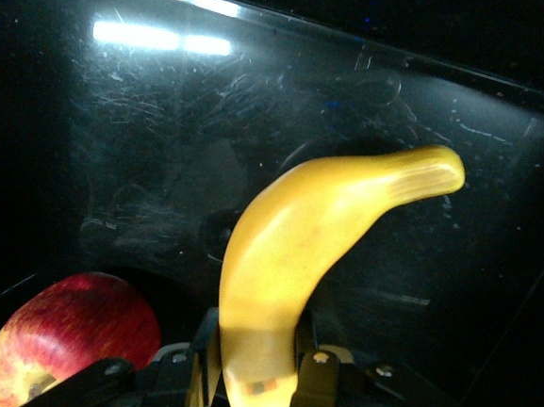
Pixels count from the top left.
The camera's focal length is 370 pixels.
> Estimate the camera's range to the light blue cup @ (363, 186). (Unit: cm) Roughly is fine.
no light blue cup visible
> At what distance from the camera does the surface at (199, 103) appear? (Unit: cm) Roughly is fine.
17 centimeters
> I'd like the distance from the camera to the banana @ (298, 248). (Unit: cm) Roughly is fine.
13 centimeters
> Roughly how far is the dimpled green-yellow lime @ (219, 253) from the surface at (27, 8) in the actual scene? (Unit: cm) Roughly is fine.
no dimpled green-yellow lime in this image
